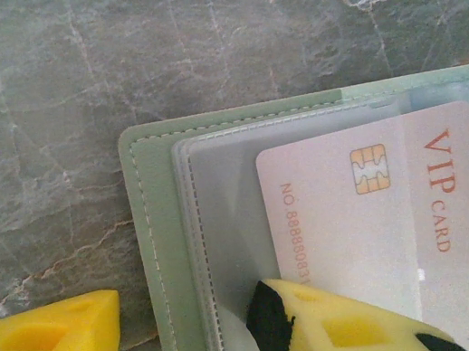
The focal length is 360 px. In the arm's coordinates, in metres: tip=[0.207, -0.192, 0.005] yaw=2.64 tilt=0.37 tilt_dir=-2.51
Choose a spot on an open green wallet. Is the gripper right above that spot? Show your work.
Open green wallet: at (149, 219)
Where the gripper would land: (190, 297)
Error right in the picture ≈ -0.010 m
Error up in the picture ≈ 0.022 m
Picture right, in the arm's axes = (cos(yaw), sin(yaw)) = (cos(2.64), sin(2.64)) = (-0.877, 0.481)
Picture up, in the arm's axes = (-sin(yaw), cos(yaw)) = (-0.481, -0.877)
Move = error right * picture right + error up * picture up = -0.010 * (-0.877, 0.481) + 0.022 * (-0.481, -0.877) = (-0.002, -0.024) m
Goal = tip + move = (0.207, -0.192) + (-0.002, -0.024) = (0.205, -0.216) m
Length of the move = sqrt((-0.002)^2 + (-0.024)^2) = 0.024 m
Lined up (within 0.02 m)? 0.024 >= 0.02, so no
